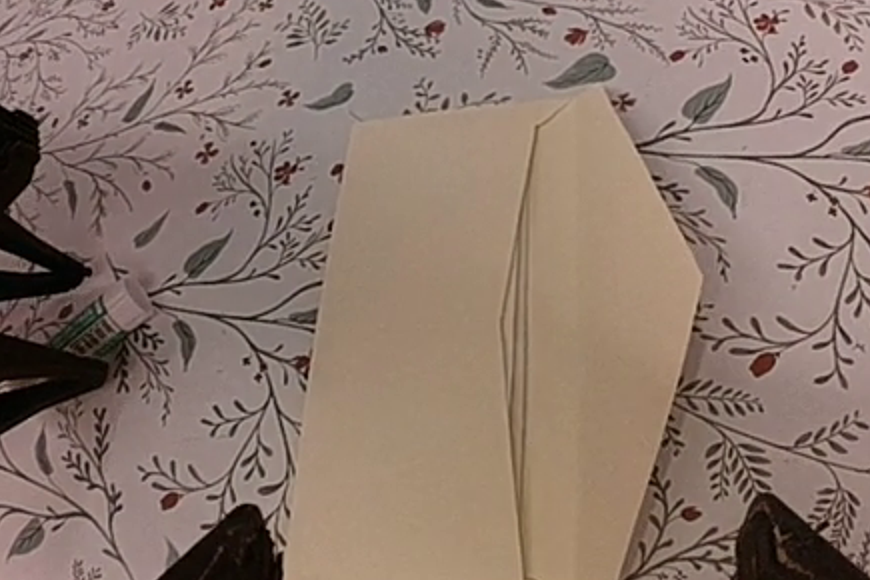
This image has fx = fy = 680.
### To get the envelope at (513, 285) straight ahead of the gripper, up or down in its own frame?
down

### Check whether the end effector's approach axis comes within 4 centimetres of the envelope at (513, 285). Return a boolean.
false

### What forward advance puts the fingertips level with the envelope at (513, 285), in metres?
~0.167 metres

